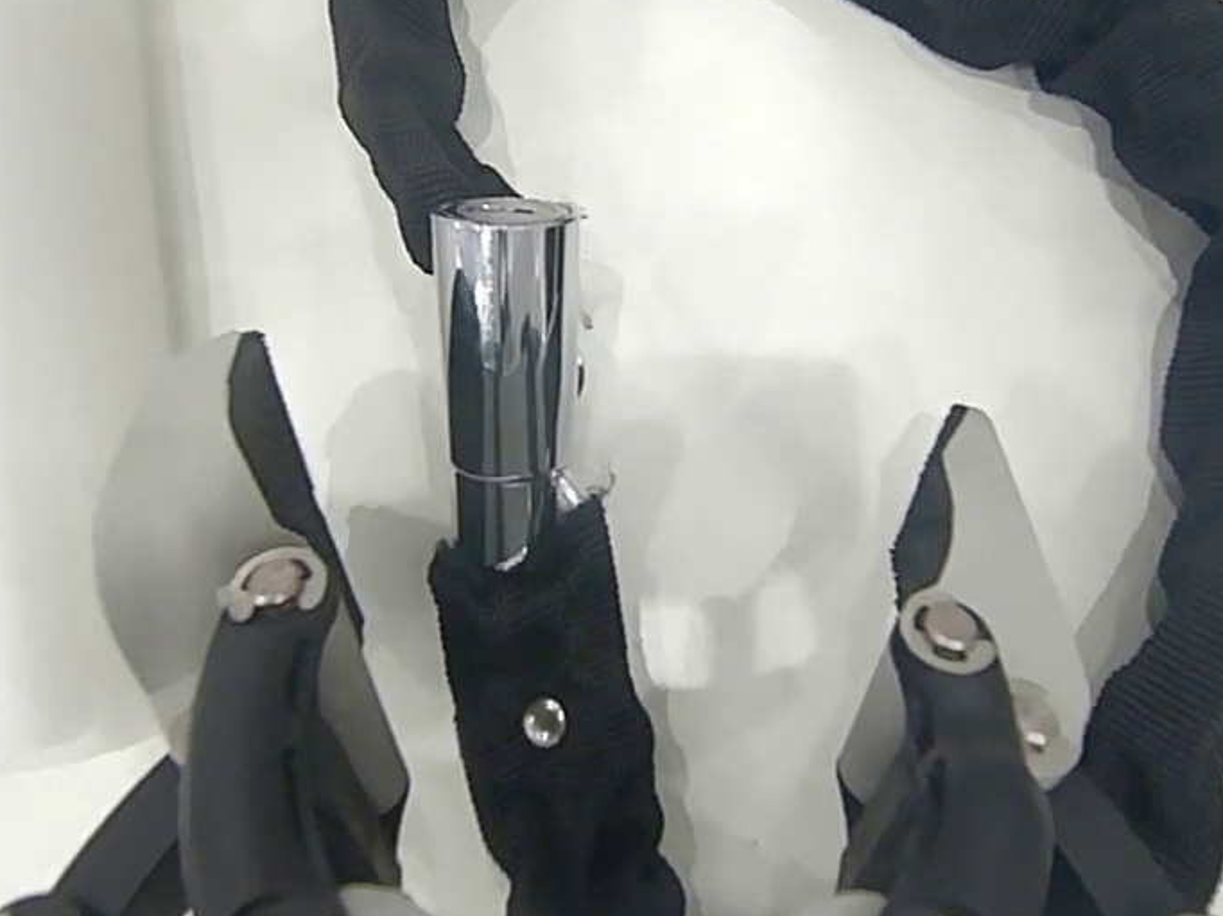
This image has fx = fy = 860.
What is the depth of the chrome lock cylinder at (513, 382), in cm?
11.5
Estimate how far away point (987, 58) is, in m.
0.145
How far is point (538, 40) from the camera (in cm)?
16.2
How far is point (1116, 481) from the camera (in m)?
0.138
